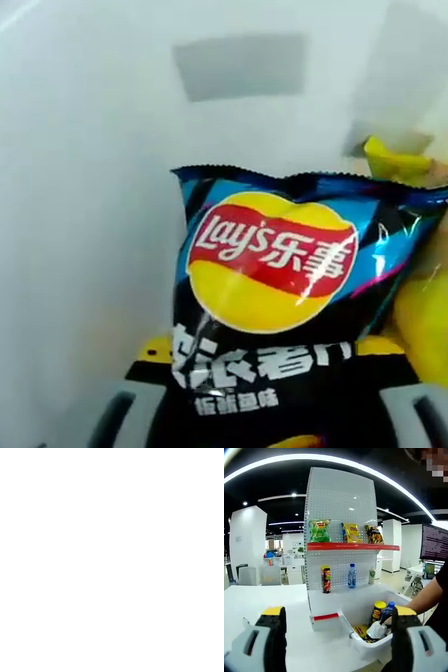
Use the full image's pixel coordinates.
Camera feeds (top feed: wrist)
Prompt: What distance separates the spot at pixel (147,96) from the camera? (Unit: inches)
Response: Estimated at 3.4in.

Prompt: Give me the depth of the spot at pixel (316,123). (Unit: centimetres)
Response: The camera is 8.8cm from the spot at pixel (316,123).

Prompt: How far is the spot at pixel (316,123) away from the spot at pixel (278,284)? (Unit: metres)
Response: I'd say 0.070m.

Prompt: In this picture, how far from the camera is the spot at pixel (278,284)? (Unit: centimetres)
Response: I'd estimate 5.9cm.

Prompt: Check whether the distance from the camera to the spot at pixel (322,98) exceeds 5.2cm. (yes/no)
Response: Yes

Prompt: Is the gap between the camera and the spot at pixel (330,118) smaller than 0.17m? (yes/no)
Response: Yes

